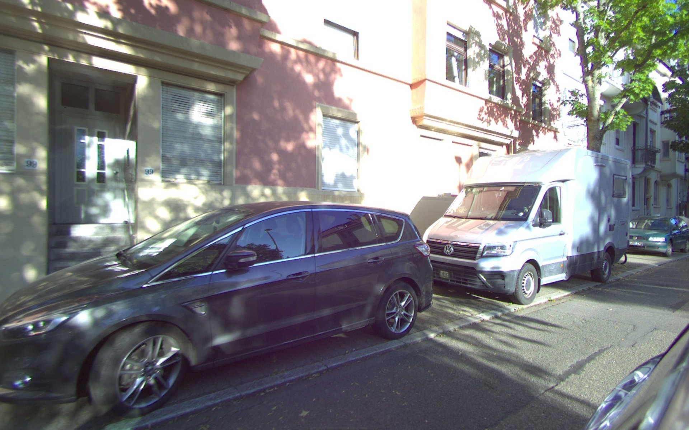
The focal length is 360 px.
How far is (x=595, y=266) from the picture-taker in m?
7.69

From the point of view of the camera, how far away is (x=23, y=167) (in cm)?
527

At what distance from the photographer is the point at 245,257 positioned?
16.1 feet

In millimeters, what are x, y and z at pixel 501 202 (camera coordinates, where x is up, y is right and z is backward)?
(179, 3625, -8004)

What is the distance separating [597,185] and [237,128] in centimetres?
757

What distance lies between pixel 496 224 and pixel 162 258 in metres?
5.23

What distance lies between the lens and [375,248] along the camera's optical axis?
4.20 meters

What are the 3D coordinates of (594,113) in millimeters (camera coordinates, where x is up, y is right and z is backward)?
(2829, 7692, -10782)

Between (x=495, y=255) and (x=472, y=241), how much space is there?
439 millimetres

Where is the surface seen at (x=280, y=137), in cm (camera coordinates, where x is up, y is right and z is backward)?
(153, -128, -773)

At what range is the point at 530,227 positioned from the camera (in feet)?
20.0

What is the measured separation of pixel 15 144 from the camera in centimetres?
524

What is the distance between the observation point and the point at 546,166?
7.31 metres

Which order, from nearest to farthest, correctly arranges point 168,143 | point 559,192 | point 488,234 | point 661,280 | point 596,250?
point 488,234 → point 168,143 → point 559,192 → point 596,250 → point 661,280

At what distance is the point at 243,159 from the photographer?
721 cm

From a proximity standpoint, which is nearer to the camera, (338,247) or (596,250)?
(338,247)

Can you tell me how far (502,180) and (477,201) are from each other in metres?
0.63

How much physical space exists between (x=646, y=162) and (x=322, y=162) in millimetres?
22958

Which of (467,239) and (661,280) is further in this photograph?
(661,280)

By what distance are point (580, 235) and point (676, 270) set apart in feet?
16.3

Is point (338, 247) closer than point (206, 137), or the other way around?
point (338, 247)

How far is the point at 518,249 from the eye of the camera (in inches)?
231

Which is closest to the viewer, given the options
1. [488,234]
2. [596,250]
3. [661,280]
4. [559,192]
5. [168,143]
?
[488,234]
